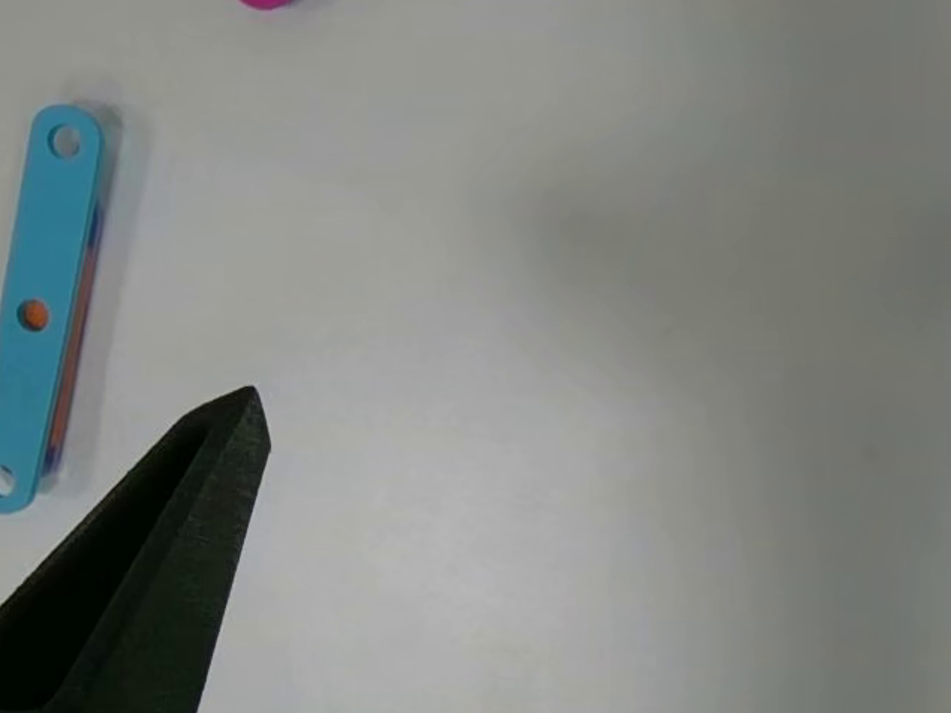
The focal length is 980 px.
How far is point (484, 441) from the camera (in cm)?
29.5
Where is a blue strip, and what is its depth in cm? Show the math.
Pixel: (57, 176)
Endpoints: (1, 303), (73, 316)
Size in the image = sqrt((73 - 1)**2 + (316 - 303)**2) = 73 px
Real size ~ 2.1 cm
Depth = focal length * real size / size in the image = 980 * 2.1 / 73 = 28.2 cm
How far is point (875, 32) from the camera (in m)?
0.277
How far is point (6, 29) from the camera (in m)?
0.280
